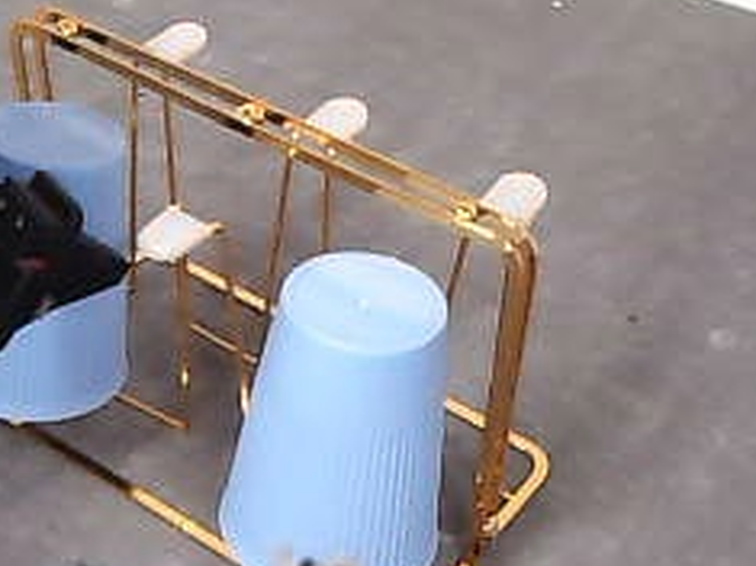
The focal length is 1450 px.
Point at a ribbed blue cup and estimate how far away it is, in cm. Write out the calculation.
Position in the image: (336, 461)
Endpoints: (252, 405), (442, 442)
Size in the image = sqrt((442 - 252)^2 + (442 - 405)^2) = 194 px
True size: about 6.5 cm
Depth = focal length * true size / size in the image = 1450 * 6.5 / 194 = 48.6 cm
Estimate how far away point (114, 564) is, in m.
0.579
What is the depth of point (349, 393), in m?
0.463
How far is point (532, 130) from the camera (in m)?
0.773
